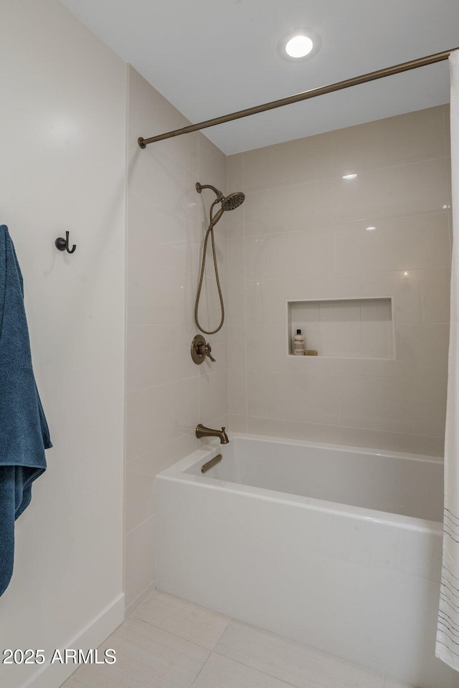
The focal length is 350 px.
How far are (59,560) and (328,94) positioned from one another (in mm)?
2445

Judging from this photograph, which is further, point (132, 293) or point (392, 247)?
point (392, 247)

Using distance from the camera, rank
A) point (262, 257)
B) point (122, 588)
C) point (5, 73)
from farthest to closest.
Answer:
1. point (262, 257)
2. point (122, 588)
3. point (5, 73)

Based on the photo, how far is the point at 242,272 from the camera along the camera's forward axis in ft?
8.11

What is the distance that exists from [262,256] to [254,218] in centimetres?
27

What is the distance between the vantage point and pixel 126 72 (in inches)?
63.1

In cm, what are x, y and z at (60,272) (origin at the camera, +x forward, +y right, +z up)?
(128, -61, 26)

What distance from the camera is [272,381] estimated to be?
2.39 metres

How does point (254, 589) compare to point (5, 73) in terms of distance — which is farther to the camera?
point (254, 589)

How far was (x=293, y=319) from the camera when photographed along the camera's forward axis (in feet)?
7.89

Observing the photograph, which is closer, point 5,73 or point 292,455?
point 5,73

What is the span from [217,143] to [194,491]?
2.15 metres

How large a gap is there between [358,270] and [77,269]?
1568 millimetres

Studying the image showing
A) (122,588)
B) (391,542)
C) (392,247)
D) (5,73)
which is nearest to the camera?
(5,73)

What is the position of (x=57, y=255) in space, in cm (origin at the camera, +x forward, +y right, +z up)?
(127, -62, 32)

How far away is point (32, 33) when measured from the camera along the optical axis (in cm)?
117

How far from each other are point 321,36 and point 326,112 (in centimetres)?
54

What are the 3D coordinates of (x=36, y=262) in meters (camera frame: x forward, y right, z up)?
(1.19, -0.65, 0.27)

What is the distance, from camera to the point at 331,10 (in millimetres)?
1359

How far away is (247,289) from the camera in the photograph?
2.46 metres

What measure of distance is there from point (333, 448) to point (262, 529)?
0.83m

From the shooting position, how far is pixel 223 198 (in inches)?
76.7

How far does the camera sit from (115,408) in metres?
1.52
